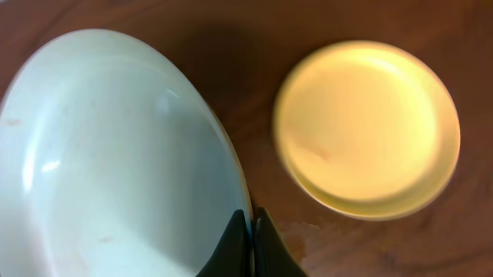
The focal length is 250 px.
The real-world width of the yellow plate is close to 20 cm.
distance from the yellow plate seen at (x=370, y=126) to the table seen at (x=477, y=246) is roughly 15 cm
